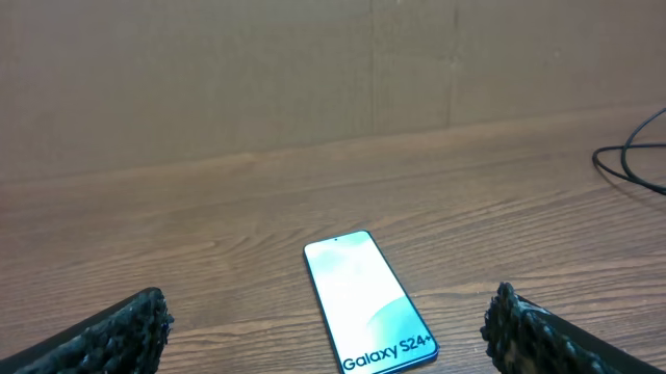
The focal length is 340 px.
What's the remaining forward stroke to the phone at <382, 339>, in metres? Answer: Estimated 0.110 metres.
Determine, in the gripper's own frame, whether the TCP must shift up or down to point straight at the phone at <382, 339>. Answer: In the end effector's frame, the vertical direction toward the phone at <382, 339> is down.
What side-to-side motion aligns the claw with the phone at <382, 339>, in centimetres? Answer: For the phone at <382, 339>: 3.8 centimetres to the right.
